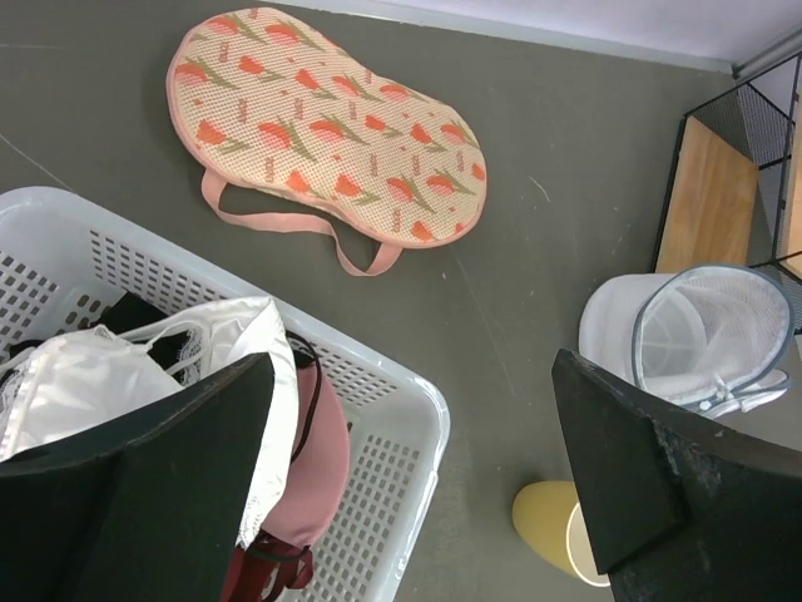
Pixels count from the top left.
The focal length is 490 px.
Which object has the greater depth, the bag @ (277, 112) or the fabric @ (229, 329)?
Options: the bag | the fabric
the bag
check: width of the bag @ (277, 112) < 500 mm?
Options: No | Yes
Yes
Work out how far the fabric @ (229, 329) is from the bag @ (277, 112).
Options: 339 mm | 211 mm
211 mm
The bag @ (277, 112) — real length?
Options: 207 mm | 296 mm
296 mm
